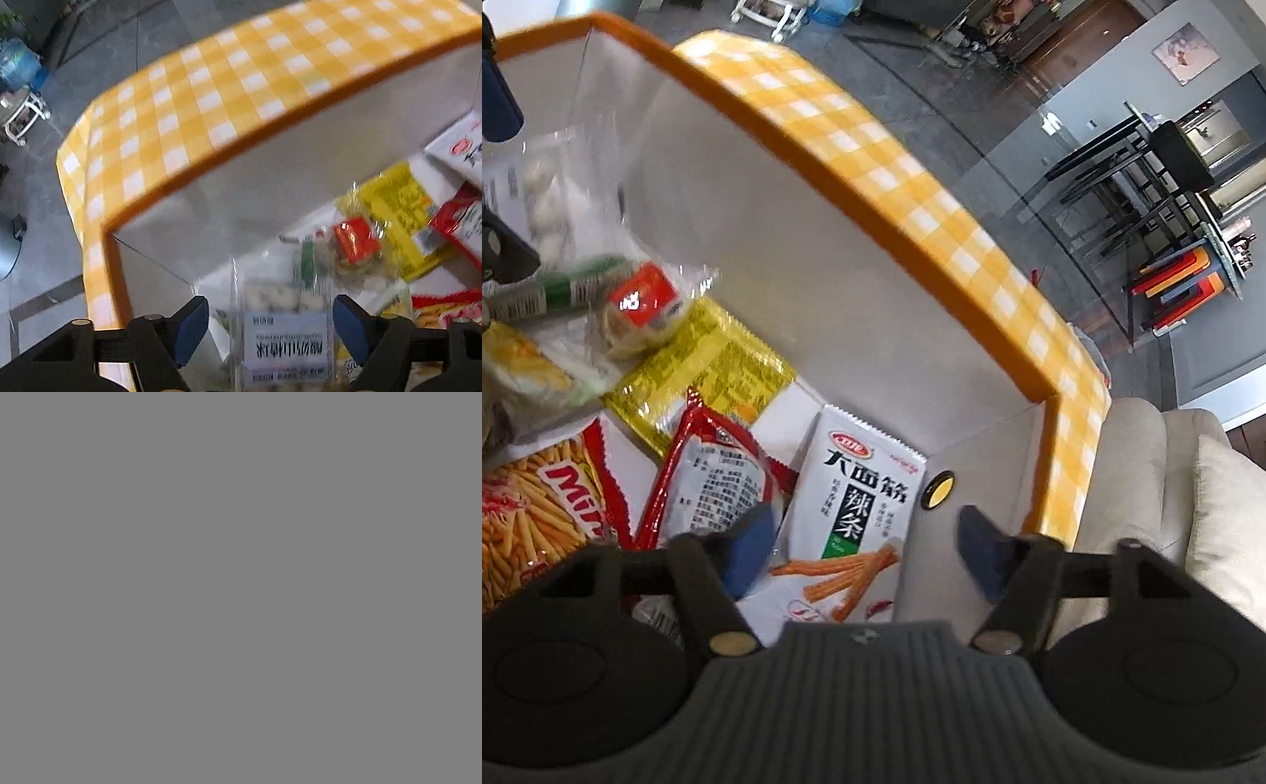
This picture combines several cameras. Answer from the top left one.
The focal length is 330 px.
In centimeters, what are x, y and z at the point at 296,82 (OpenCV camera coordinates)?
(5.9, -12.7, 34.8)

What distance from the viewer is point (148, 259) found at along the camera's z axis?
0.699ft

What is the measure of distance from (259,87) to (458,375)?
34.9 centimetres

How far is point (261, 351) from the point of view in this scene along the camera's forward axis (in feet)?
0.519

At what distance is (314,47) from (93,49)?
6.019 ft

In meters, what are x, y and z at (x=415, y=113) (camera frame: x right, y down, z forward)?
(0.122, -0.061, 0.207)

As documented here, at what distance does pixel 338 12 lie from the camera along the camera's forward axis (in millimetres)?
398

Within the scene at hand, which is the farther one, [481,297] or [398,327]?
[481,297]

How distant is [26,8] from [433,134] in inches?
110.12

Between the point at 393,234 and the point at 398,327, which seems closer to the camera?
the point at 398,327

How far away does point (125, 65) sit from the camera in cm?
142.5

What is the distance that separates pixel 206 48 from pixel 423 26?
298mm

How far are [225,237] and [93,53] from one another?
1.923 meters

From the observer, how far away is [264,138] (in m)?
0.177

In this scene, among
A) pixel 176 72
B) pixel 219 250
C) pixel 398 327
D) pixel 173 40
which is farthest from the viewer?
pixel 173 40

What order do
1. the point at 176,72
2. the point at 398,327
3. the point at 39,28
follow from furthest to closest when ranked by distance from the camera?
the point at 39,28
the point at 176,72
the point at 398,327

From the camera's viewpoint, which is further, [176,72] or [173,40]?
[173,40]

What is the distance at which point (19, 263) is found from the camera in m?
0.994

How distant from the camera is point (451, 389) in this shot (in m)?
0.050

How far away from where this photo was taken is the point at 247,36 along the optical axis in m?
0.430

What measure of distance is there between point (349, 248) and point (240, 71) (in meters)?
0.278

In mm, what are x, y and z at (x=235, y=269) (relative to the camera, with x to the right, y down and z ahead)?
(-5, 57, 254)

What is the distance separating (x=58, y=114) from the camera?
4.717 feet
